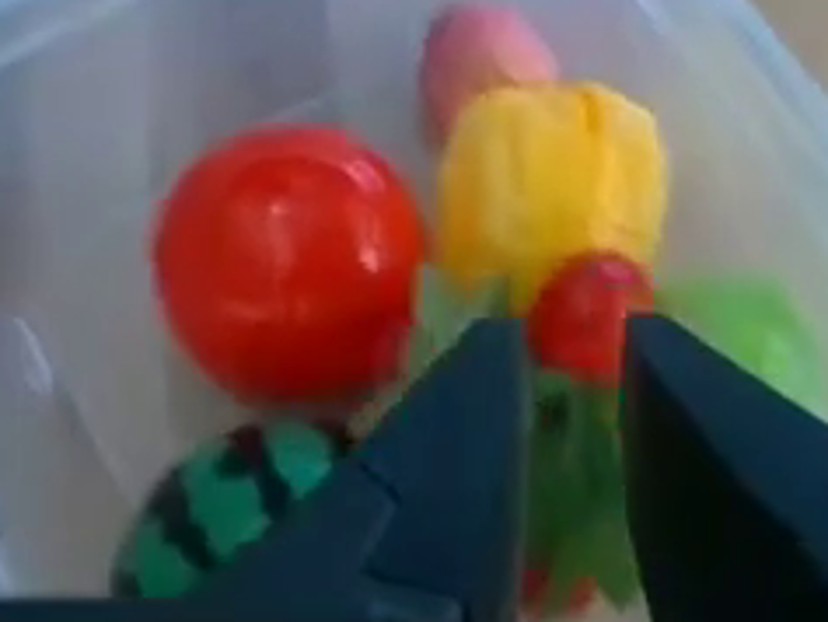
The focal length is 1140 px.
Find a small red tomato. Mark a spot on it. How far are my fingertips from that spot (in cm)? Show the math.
Where the fingertips would meet: at (586, 364), depth ≈ 10.9 cm
Small red tomato: at (291, 228), depth ≈ 21.4 cm
Ahead = object depth - fingertip depth = 21.4 - 10.9 = 10.5 cm
Right of the fingertips ≈ -4.5 cm
Down from the fingertips ≈ -0.8 cm
Total distance = √(ahead² + right² + down²) = √(10.5² + (-4.5)² + (-0.8)²) = 11.5 cm
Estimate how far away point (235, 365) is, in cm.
21.3
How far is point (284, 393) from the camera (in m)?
0.216
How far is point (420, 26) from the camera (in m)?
0.281
